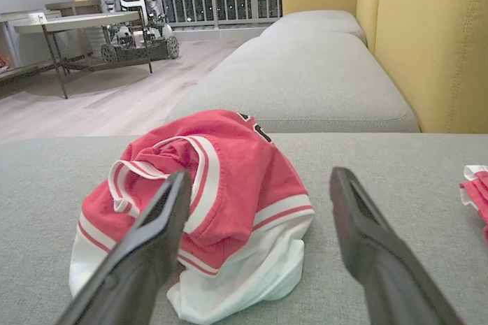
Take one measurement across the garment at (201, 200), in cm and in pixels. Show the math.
Actual size: about 16.3 cm
Edges: (175, 311), (223, 111)
Size in pixels = sqrt((223 - 175)^2 + (311 - 111)^2) = 206 px
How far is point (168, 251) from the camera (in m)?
0.084
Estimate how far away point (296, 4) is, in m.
2.895
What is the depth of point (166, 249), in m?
0.084
